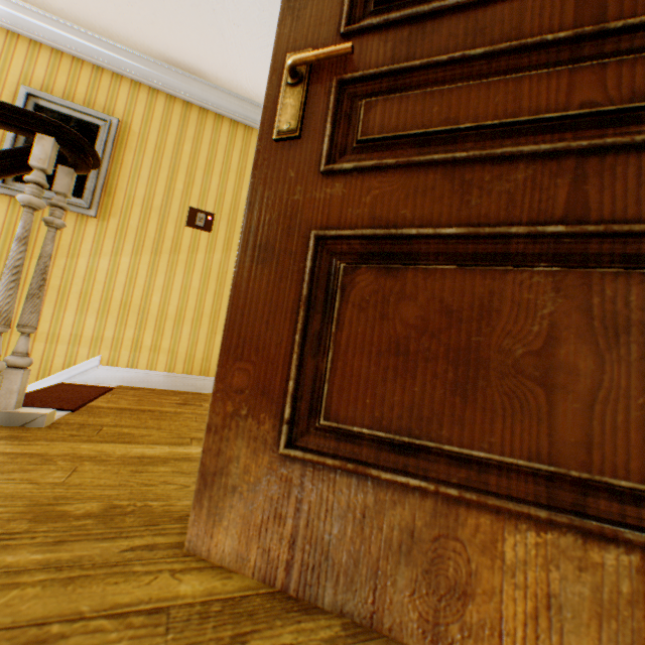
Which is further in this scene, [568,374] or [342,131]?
[342,131]

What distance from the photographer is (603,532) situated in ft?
1.52

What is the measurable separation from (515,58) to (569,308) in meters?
0.51

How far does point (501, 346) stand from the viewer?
0.55 meters

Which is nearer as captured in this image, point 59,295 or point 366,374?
point 366,374

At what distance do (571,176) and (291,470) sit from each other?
75 centimetres

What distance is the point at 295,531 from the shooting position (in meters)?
0.62

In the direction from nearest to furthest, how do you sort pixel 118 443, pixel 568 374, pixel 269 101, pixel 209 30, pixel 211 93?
pixel 568 374, pixel 269 101, pixel 118 443, pixel 209 30, pixel 211 93

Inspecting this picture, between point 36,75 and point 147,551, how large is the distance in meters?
4.15

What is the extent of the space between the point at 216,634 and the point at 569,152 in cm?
99

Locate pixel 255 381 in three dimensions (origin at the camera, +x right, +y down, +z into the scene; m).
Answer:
(-0.15, 0.13, 0.71)

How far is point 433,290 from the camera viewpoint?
61cm

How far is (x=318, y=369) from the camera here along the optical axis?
0.67m

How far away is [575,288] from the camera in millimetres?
530

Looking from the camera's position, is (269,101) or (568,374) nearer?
(568,374)

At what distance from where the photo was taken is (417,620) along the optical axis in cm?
53

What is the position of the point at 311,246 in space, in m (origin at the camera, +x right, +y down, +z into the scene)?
(-0.02, -0.17, 0.70)

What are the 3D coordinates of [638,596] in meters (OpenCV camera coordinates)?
(0.44, 0.38, 0.45)

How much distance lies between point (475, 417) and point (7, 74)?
4.45m

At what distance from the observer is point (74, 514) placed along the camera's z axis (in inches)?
30.5

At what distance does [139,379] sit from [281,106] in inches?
117

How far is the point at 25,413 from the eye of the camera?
1394 mm

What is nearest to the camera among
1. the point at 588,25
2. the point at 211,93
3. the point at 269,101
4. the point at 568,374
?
the point at 568,374
